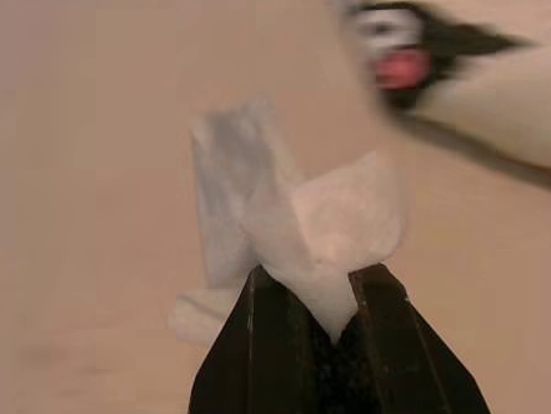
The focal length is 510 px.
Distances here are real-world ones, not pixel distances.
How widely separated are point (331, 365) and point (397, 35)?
445 mm

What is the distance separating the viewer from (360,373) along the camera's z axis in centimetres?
6.4

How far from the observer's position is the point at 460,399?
6.3 cm

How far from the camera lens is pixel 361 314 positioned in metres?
0.07

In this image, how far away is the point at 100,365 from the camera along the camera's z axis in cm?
34.0

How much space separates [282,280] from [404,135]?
0.39 meters

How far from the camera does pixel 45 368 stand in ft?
1.12

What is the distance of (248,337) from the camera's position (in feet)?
0.22

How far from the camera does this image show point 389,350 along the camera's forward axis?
6.5 centimetres

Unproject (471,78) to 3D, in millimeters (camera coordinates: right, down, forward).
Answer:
(148, -97, 391)

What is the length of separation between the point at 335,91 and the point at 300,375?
0.44 m

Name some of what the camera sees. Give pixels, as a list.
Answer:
- crumpled white tissue (282, 212)

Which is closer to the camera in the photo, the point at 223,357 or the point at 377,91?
the point at 223,357

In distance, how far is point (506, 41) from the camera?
447 millimetres

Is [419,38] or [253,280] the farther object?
[419,38]

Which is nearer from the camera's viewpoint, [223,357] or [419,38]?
[223,357]

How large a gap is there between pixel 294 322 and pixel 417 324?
17 millimetres

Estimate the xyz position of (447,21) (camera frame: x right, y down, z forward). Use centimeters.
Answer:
(15.6, -16.8, 47.0)
